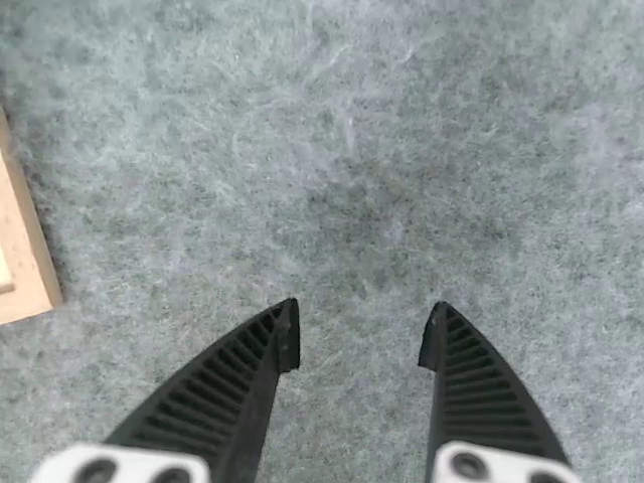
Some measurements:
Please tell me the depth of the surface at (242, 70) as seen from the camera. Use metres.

0.158 metres.

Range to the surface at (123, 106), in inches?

6.2 inches.

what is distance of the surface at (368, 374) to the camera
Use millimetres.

166 millimetres.

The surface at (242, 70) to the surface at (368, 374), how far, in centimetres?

11.7 centimetres.

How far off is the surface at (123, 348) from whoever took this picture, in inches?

6.3 inches.

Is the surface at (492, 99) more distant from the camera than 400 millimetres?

No.

